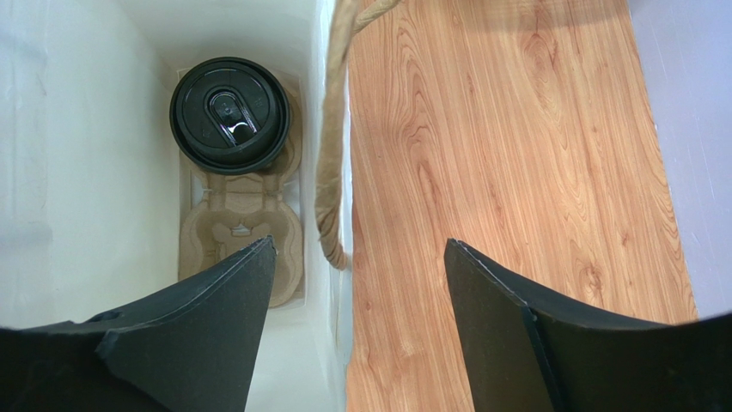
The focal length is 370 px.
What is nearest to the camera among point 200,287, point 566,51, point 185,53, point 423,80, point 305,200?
point 200,287

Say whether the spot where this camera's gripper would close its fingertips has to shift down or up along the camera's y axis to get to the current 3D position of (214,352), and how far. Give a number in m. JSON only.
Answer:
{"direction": "down", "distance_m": 0.019}

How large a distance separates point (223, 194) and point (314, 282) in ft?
0.376

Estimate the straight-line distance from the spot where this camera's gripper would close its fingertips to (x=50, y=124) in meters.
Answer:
0.141

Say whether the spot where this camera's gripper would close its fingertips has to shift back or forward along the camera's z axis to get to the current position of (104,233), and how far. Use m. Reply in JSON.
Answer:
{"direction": "forward", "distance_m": 0.047}

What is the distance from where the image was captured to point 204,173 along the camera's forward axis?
32.6cm

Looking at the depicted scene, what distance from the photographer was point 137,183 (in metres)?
0.241

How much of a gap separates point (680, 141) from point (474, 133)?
0.915ft

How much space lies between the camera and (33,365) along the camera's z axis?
0.046 metres

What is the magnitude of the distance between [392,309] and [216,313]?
0.339m

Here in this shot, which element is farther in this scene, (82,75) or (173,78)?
(173,78)

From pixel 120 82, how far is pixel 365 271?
0.280 m

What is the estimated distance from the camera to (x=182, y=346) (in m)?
0.075

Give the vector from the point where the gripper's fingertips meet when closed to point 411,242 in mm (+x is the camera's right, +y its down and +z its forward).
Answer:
(57, 27, 269)

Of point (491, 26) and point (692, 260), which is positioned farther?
point (692, 260)

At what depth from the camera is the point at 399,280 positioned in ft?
1.358

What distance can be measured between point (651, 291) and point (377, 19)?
49.6 cm

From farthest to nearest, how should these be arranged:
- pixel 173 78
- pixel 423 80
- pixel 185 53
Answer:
pixel 423 80, pixel 173 78, pixel 185 53

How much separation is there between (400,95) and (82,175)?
0.324 m

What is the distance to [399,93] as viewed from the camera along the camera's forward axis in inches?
16.66

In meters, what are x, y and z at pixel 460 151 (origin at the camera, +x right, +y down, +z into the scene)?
(0.117, -0.061, 0.437)

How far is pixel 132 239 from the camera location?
0.232 meters

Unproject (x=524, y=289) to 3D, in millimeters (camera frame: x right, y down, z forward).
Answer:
(41, 22, 92)

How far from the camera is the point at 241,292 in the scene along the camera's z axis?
0.360 feet

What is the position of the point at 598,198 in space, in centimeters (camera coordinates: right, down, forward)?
(30.6, -0.6, 47.5)

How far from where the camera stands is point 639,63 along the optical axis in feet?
1.637

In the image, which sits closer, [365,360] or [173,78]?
[173,78]
